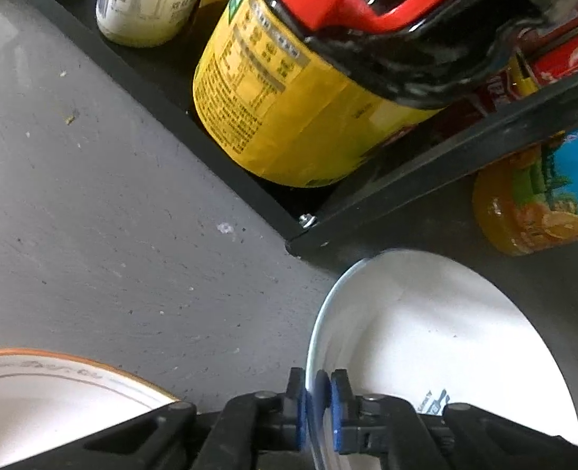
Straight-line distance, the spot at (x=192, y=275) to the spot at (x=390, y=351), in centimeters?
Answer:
10.7 centimeters
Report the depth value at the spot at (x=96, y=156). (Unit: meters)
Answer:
0.176 meters
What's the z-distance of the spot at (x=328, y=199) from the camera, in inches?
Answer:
8.0 inches
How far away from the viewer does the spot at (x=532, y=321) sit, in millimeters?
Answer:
297 millimeters
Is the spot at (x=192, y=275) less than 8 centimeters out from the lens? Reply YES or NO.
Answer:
NO
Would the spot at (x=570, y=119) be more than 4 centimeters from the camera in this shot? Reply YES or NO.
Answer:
YES
